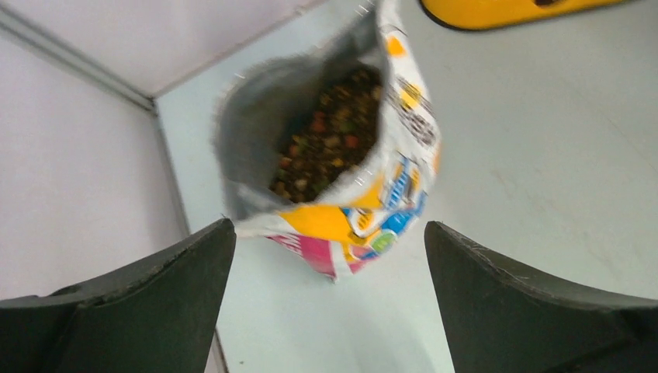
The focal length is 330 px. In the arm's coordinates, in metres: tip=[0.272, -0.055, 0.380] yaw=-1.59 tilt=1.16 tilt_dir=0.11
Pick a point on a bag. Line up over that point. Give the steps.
Bag: at (341, 229)
Going straight down, the gripper lands at: (397, 260)
Offset right in the image: about -0.034 m
Offset up in the image: about 0.020 m
Image right, in the arm's axes = (cos(yaw), sin(yaw)) = (cos(-1.59), sin(-1.59)) = (-0.019, -1.000)
Image up, in the arm's axes = (-sin(yaw), cos(yaw)) = (1.000, -0.019)
Move = offset right * image right + offset up * image up = -0.034 * (-0.019, -1.000) + 0.020 * (1.000, -0.019) = (0.021, 0.034) m
Target = tip + move = (0.272, -0.055) + (0.021, 0.034) = (0.293, -0.021) m
Distance to move = sqrt(0.021^2 + 0.034^2) = 0.040 m
Lined up to begin with (within 0.02 m)? 0.040 >= 0.02, so no
